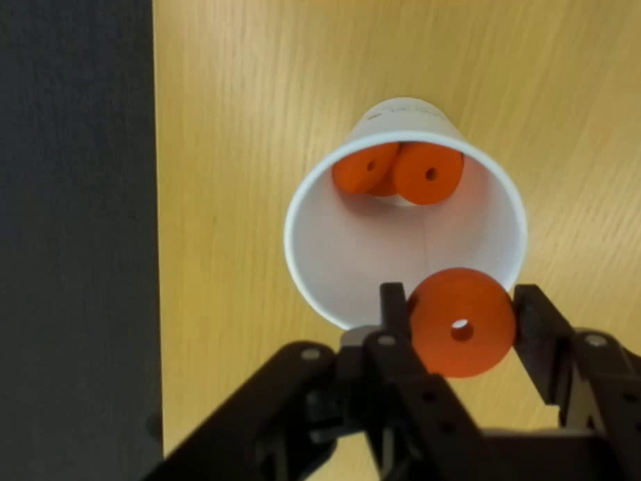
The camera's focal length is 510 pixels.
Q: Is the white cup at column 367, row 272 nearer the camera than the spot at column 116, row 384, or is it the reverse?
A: white cup at column 367, row 272
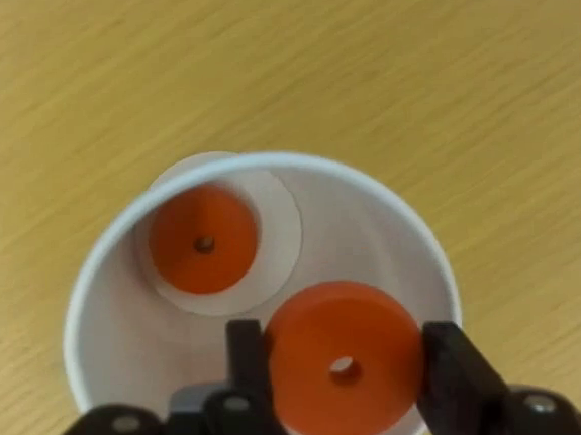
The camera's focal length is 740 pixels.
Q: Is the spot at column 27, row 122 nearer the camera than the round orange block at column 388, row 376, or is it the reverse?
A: round orange block at column 388, row 376
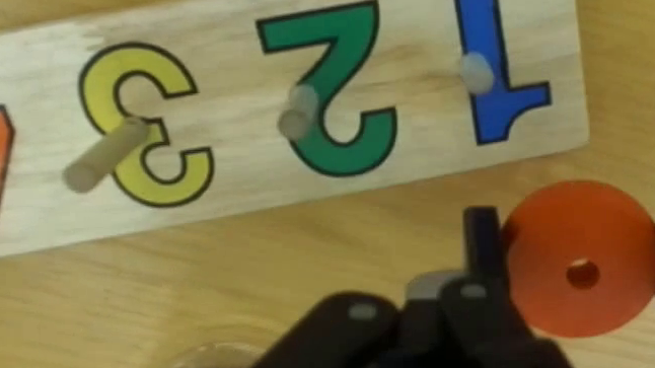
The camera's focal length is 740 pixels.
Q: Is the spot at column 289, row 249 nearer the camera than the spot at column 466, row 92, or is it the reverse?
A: spot at column 466, row 92
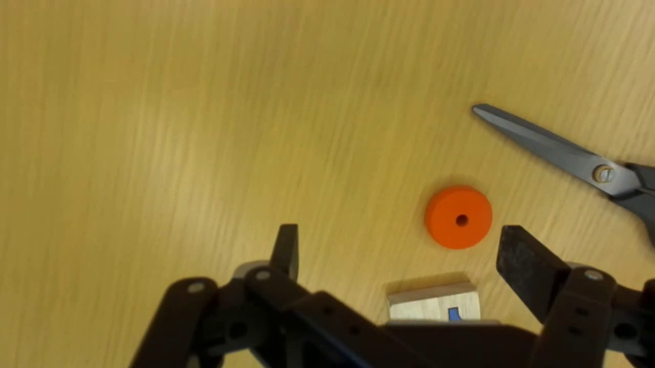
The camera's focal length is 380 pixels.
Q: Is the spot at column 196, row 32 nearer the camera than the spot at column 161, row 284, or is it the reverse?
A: spot at column 196, row 32
